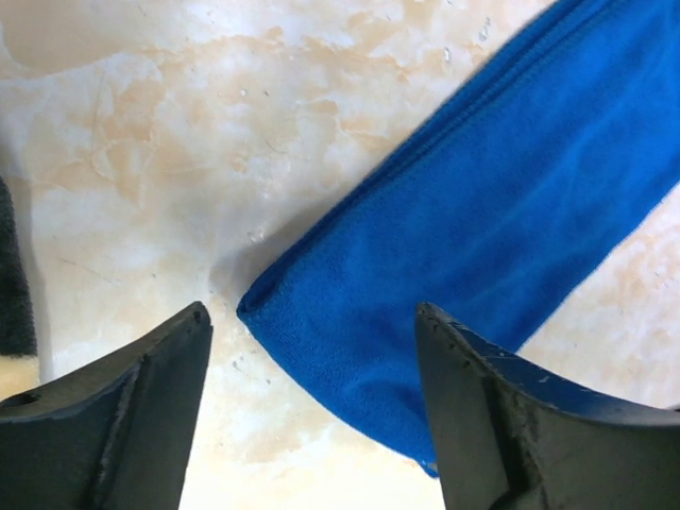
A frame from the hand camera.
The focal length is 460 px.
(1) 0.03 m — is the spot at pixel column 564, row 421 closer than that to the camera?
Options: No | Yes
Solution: No
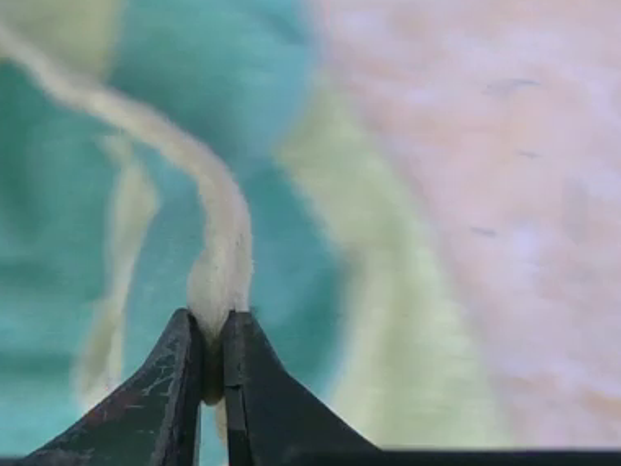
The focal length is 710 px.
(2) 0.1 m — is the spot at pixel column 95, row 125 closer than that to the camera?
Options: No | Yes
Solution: No
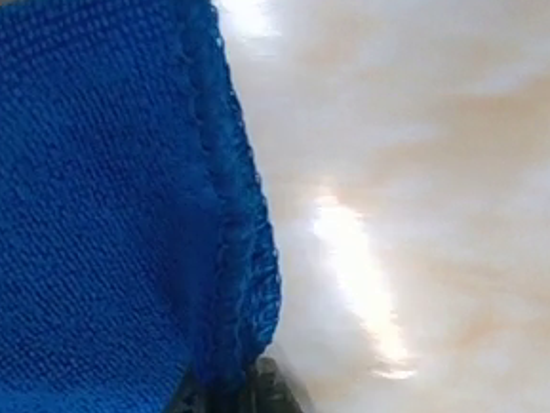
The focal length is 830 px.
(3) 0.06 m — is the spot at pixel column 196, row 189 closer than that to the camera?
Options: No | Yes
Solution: No
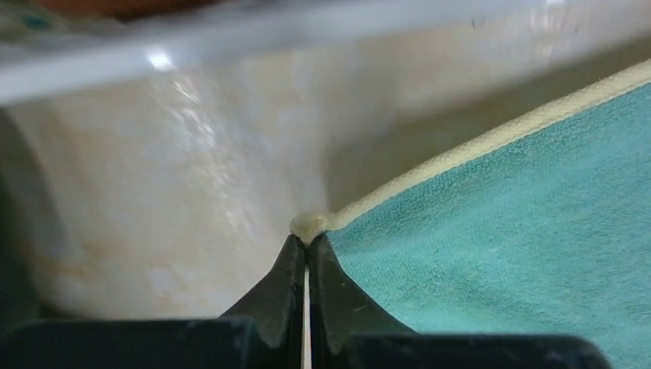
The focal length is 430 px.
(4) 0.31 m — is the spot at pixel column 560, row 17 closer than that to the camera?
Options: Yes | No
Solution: Yes
